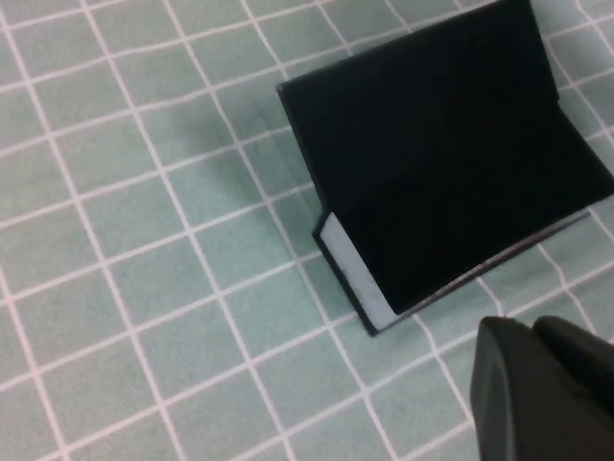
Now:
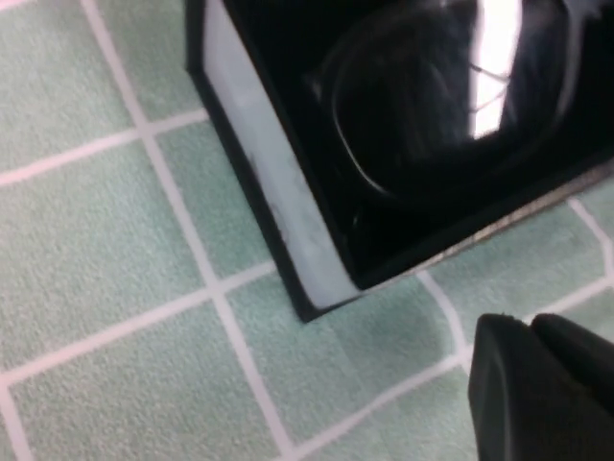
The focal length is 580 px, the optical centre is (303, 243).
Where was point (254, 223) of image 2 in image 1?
[343, 298]
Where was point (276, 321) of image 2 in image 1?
[355, 338]
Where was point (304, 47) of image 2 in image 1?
[366, 233]
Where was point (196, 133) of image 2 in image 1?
[317, 260]
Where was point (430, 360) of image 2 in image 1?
[421, 355]
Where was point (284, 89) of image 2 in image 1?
[360, 249]
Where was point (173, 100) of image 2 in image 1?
[307, 248]
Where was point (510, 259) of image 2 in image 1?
[455, 311]
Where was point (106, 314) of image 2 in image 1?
[288, 335]
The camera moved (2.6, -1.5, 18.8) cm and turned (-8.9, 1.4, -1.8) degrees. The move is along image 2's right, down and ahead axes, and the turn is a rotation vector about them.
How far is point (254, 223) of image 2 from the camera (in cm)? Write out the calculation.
Match in image 1: (343, 298)
Lens distortion: small
Corrected for the turn = (343, 298) rotated by (8.9, -1.4, 1.8) degrees = (328, 209)
Parallax in x = 328 - 254 = 74 px
Pixels from centre = 328 - 303 = 25 px
Depth = (focal length * move right - pixels from centre * move ahead) / parallax = (580 * 2.6 - 25 * 18.8) / 74 = (1508 - 470) / 74 = 1038 / 74 = 14.0 cm
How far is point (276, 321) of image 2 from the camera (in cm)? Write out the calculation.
Match in image 1: (355, 338)
Lens distortion: small
Corrected for the turn = (355, 338) rotated by (8.9, -1.4, 1.8) degrees = (339, 248)
Parallax in y = 248 - 321 = -73 px
Pixels from centre = 248 - 243 = 5 px
Depth = (focal length * move down - pixels from centre * move ahead) / parallax = (580 * (-1.5) - 5 * 18.8) / (-73) = (-870 - 94) / (-73) = -964 / (-73) = 13.2 cm
